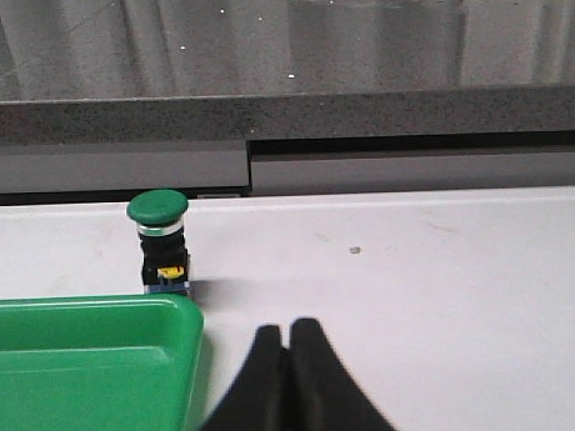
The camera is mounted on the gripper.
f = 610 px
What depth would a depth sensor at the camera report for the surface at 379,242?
The estimated depth of the surface at 379,242 from the camera is 488 mm.

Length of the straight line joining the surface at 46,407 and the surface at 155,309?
The 3D distance between the surface at 46,407 and the surface at 155,309 comes to 80 mm.

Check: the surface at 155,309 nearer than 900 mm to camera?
yes

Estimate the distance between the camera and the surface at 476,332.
The camera sees the surface at 476,332 at a depth of 393 mm.

